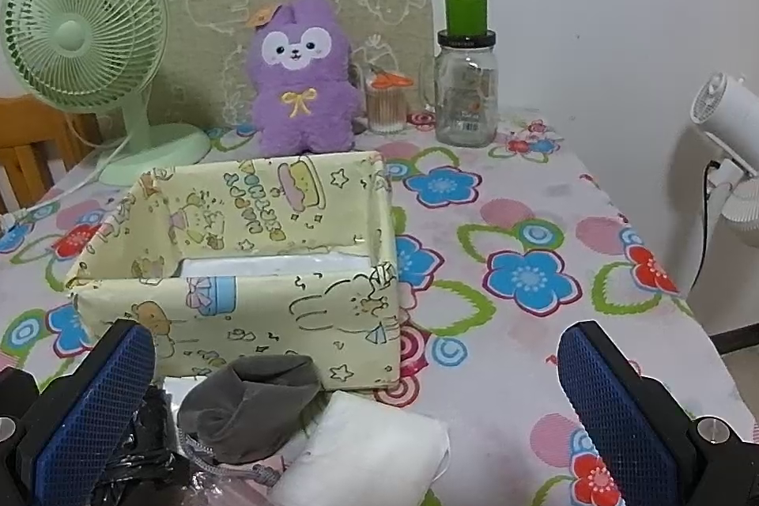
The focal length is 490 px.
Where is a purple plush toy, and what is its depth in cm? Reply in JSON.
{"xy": [300, 56], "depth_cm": 59.6}
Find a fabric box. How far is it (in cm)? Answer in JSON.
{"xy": [264, 256], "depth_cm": 40.4}
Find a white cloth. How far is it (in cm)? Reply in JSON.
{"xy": [365, 470], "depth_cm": 21.2}
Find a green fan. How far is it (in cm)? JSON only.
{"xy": [84, 6], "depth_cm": 44.4}
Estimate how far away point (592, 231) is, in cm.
41.7
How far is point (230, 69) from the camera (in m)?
0.705
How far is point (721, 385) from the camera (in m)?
0.240
